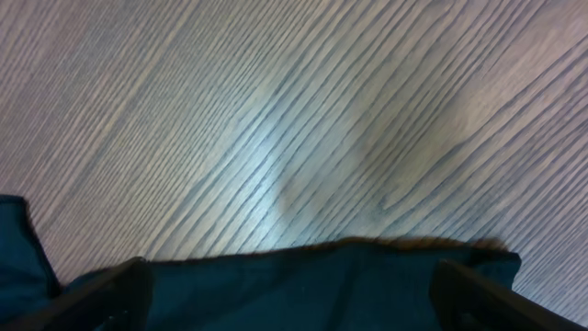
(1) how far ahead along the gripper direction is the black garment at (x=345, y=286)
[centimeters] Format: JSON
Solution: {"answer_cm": 9.8}
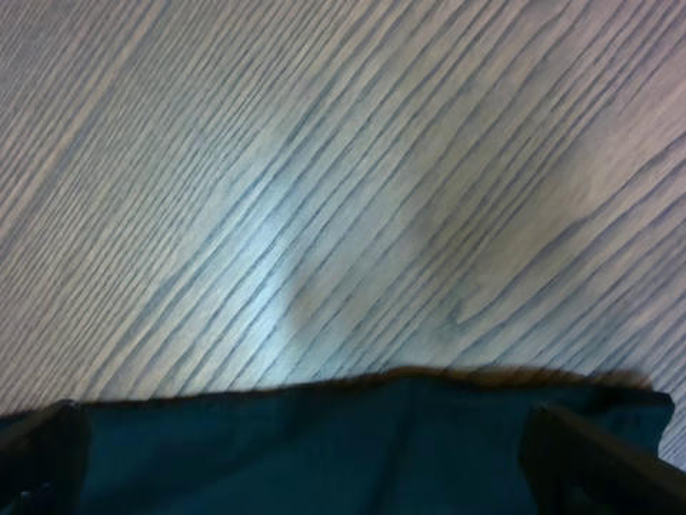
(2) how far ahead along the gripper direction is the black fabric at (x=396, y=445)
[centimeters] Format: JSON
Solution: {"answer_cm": 9.7}
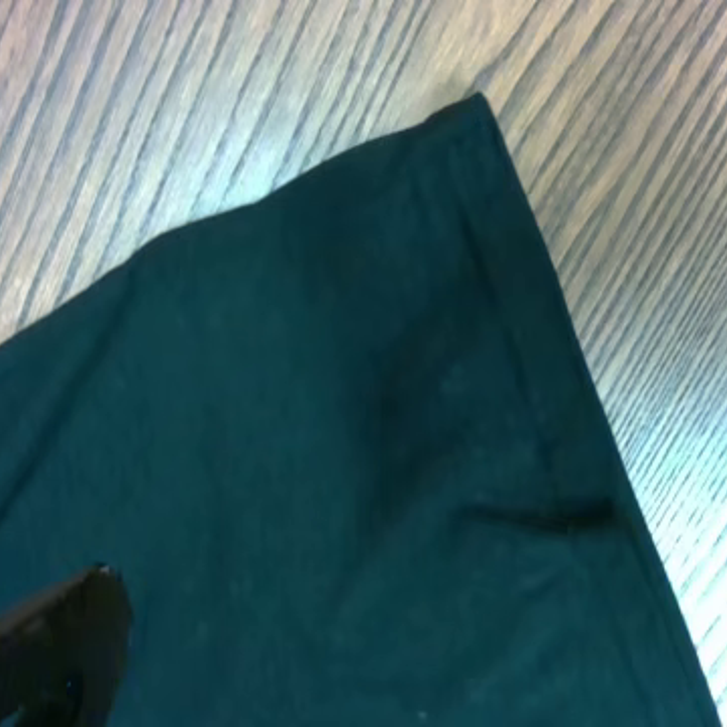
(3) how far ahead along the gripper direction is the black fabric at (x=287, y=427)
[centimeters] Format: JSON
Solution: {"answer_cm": 12.6}
